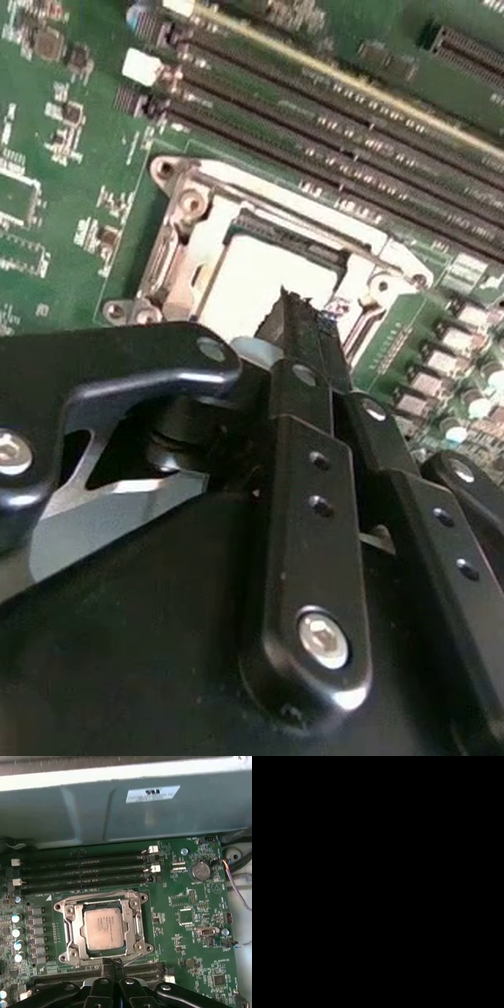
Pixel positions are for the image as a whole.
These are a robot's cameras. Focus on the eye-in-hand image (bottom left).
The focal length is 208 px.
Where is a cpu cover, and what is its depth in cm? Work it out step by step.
Pixel: (134, 932)
Endpoints: (64, 933), (142, 925)
Apparent size = sqrt((142 - 64)^2 + (933 - 925)^2) = 78 px
Real size: about 8.4 cm
Depth = focal length * real size / apparent size = 208 * 8.4 / 78 = 22.4 cm
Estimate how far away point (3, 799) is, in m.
0.116
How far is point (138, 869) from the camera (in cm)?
22.7
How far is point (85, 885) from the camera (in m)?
0.224
